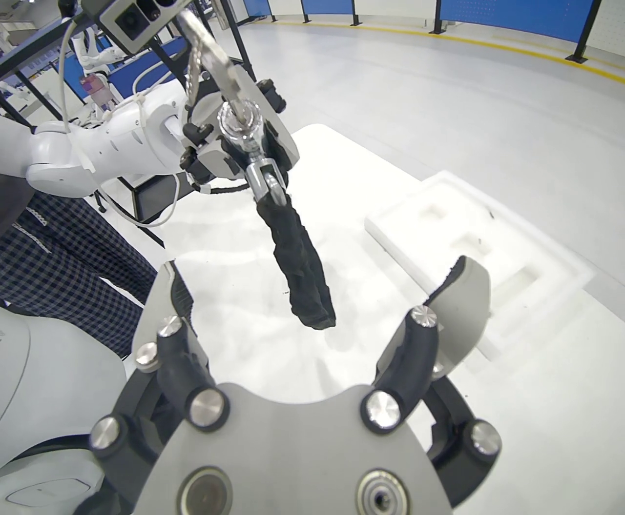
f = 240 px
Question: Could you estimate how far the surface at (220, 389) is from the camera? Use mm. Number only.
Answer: 63

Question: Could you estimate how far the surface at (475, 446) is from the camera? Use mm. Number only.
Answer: 61

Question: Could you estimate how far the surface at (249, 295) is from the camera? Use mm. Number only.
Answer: 472

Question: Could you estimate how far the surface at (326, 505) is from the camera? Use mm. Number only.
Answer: 45

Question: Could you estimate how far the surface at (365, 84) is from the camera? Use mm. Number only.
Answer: 2076

